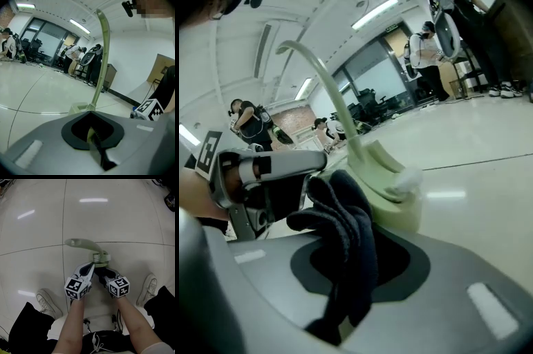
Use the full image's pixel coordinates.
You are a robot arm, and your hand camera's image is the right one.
<question>Which of pixel column 415, row 94 and pixel column 353, row 95 is at the front, depth-wise?</question>
<answer>pixel column 415, row 94</answer>
<question>What's the distance to pixel column 301, row 142 from the camera position? (Unit: feet)</question>
<answer>11.6ft</answer>
<question>By how much does the camera's distance to pixel column 307, row 110 exceed its distance to pixel column 351, row 100? (Unit: feet)</question>
<answer>2.3ft</answer>
<question>Is the distance from the camera to pixel column 412, row 88 smaller than the distance from the camera to pixel column 373, row 122? Yes or no?</question>
<answer>yes</answer>
